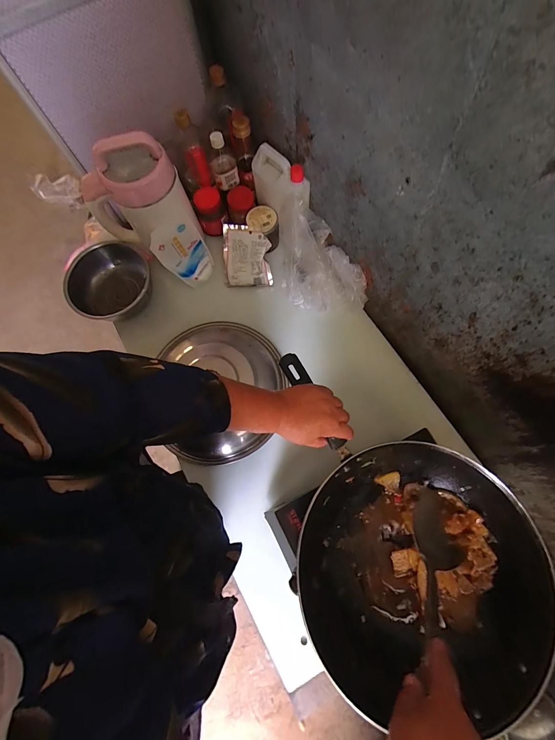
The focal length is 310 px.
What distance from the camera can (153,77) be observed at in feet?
2.515

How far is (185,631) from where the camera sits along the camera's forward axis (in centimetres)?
30.5

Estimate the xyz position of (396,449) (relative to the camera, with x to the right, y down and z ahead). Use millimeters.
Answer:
(194, 129, 505)

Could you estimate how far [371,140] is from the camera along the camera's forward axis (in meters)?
0.513

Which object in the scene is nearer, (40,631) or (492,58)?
(40,631)

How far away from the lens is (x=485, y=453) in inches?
26.28

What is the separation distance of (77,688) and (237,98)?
1.025m

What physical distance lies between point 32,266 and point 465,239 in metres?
2.474

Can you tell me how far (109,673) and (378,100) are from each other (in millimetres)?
705

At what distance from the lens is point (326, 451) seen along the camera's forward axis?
2.354 ft

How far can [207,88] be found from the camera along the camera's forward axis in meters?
0.818

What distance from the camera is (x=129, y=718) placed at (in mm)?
196

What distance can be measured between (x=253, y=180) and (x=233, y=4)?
312mm

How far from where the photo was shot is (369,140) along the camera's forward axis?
51.5 centimetres

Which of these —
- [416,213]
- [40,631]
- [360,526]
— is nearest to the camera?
[40,631]

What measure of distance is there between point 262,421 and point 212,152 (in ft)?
2.453

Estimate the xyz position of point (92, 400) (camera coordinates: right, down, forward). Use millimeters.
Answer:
(-181, 30, 305)

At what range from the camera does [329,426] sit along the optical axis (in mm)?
462

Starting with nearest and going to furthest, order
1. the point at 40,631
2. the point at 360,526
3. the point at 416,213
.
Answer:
the point at 40,631, the point at 416,213, the point at 360,526

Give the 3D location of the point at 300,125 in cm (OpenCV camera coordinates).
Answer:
(5.1, -53.3, 67.8)

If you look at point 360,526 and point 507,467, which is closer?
point 360,526

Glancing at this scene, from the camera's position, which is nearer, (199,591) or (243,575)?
(199,591)

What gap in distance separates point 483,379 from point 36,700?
2.153 feet
